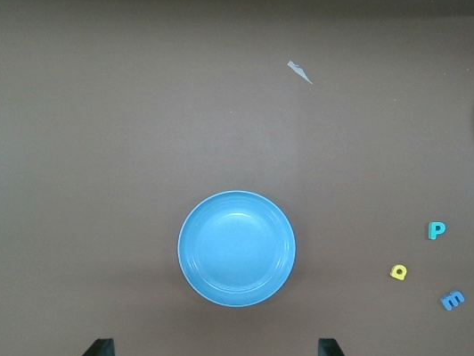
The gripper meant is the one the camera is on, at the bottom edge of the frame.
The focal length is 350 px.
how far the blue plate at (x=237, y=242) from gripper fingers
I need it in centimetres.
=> The gap from the gripper tips to the blue plate at (x=237, y=242) is around 43.3 centimeters.
